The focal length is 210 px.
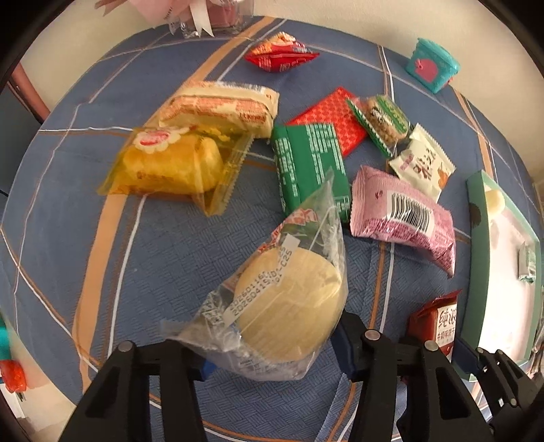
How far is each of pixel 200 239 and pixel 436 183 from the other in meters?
0.21

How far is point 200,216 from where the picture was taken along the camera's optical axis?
0.14m

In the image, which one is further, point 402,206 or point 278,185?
point 278,185

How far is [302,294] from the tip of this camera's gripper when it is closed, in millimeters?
55

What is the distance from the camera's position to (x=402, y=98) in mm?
195

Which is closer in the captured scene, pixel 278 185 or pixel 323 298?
pixel 323 298

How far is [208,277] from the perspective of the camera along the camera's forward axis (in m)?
0.14

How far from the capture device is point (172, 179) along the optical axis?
115 mm

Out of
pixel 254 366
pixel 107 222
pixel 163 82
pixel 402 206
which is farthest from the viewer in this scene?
pixel 163 82

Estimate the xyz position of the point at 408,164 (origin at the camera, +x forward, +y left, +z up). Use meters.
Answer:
(0.149, -0.118, 0.066)

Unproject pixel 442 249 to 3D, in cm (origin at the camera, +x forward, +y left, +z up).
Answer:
(11.5, -12.0, -0.7)

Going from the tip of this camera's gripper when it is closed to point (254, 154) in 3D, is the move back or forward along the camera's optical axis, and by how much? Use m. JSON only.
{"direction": "forward", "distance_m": 0.028}

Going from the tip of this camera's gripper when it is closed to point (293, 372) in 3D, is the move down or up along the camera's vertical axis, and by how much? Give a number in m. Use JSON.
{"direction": "down", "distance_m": 0.022}

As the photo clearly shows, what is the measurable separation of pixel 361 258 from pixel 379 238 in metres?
0.03

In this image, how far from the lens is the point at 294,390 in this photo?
0.12 m

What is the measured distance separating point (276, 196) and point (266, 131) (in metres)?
0.05

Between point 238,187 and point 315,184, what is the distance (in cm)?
5.9

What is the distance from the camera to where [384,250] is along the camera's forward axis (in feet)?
0.48

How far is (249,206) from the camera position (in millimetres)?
148

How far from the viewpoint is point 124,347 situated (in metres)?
0.06

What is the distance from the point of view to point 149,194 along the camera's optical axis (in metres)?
0.14

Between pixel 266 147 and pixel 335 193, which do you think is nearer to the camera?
pixel 335 193

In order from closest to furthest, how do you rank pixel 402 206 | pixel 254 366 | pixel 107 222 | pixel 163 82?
1. pixel 254 366
2. pixel 402 206
3. pixel 107 222
4. pixel 163 82

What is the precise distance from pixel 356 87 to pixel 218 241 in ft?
0.77

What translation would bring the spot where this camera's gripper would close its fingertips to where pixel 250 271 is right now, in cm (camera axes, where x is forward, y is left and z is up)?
(-4.3, 1.1, 2.1)

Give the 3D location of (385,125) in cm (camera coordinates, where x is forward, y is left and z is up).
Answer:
(14.9, -9.9, 10.2)

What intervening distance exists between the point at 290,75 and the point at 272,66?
0.03 meters
